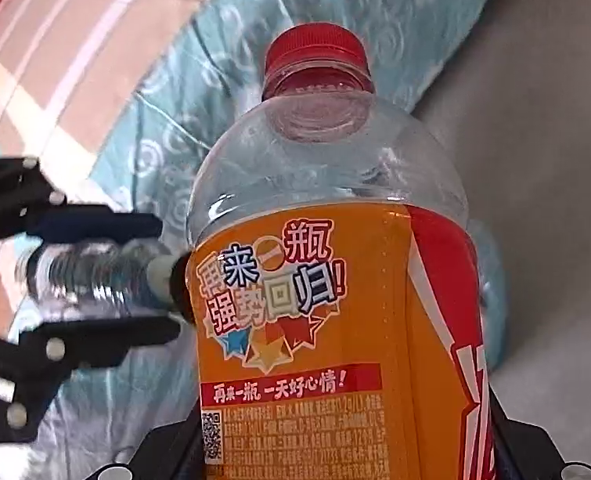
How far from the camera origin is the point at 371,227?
7.9 cm

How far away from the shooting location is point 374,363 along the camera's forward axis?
0.073 meters

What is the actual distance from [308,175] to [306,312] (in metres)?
0.025

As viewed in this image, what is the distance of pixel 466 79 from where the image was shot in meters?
0.763

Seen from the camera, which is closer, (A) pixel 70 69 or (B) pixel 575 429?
(B) pixel 575 429

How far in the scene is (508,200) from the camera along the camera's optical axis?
2.223 feet

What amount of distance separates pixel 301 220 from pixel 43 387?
0.331ft

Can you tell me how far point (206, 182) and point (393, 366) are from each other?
0.187ft

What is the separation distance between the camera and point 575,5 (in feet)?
2.230

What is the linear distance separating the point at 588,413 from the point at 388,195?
642mm

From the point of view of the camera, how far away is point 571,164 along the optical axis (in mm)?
635

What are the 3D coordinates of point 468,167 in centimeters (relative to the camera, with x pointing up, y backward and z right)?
(11.9, -72.5, 27.3)

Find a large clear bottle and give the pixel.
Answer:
(333,398)

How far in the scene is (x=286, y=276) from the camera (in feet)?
0.269

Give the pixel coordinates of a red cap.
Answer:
(311, 51)

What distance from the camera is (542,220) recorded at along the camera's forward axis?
643 mm

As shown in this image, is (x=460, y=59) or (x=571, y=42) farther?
(x=460, y=59)

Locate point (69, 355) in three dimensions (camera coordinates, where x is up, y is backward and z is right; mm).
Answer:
(-34, -135, -71)
